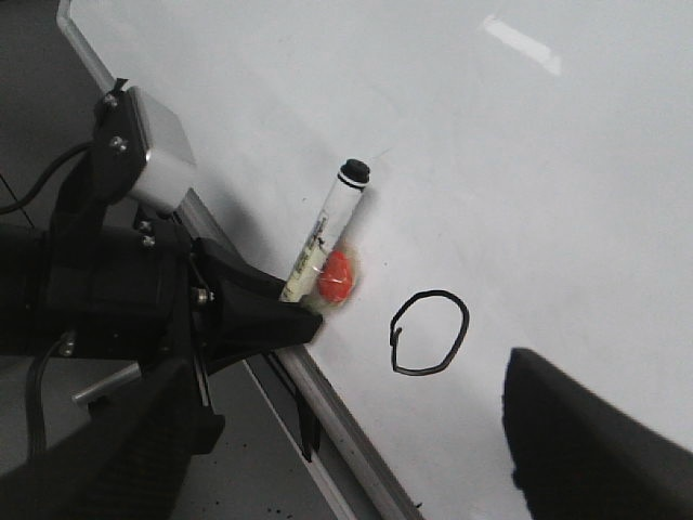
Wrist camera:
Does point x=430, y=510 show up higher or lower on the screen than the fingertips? lower
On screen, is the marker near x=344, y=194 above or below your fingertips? above
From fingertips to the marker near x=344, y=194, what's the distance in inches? 5.9 in
